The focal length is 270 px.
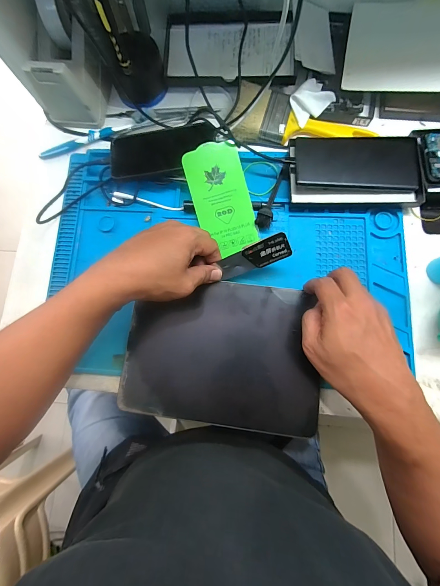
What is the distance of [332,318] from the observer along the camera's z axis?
0.26 metres

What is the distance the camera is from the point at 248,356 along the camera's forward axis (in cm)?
34.5

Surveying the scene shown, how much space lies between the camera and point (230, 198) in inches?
14.43

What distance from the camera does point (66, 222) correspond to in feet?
1.29

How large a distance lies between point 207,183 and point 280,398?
0.29 metres

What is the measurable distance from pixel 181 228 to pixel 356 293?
0.20 m

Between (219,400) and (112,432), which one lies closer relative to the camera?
(219,400)

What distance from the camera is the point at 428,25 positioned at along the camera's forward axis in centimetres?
38.8

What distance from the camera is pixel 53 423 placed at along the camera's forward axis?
109.8cm

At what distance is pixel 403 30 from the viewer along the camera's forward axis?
0.39 meters

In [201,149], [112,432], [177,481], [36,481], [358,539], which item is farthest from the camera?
[36,481]

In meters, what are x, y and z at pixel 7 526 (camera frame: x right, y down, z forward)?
(-0.453, 0.498, 0.591)

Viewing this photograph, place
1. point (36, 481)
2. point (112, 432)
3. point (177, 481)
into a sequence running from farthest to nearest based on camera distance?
point (36, 481) → point (112, 432) → point (177, 481)

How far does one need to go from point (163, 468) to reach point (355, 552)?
215 mm

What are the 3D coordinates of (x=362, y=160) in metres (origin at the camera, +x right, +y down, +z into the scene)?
(0.193, -0.180, 0.368)

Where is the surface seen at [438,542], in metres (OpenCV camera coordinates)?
(0.200, 0.229, 0.253)

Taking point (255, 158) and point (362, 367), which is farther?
point (255, 158)

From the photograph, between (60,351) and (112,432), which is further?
(112,432)

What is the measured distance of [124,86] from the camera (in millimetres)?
377

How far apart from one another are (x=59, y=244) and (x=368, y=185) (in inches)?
17.07

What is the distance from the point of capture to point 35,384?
0.26 m

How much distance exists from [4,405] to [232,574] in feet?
0.75

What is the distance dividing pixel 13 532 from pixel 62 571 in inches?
23.29
